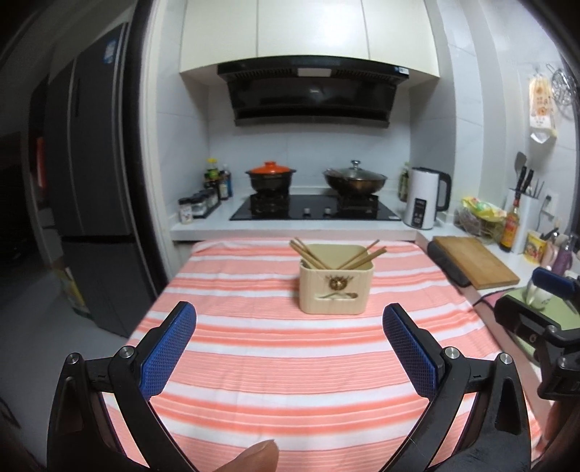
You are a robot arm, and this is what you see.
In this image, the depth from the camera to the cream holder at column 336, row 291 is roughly 46.2 centimeters.
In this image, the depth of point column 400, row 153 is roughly 120.4 centimeters.
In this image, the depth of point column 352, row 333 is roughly 43.4 centimeters.
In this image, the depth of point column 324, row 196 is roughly 126.9 centimeters.
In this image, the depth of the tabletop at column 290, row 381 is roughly 33.6 centimeters.
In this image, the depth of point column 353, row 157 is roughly 124.9 centimeters.
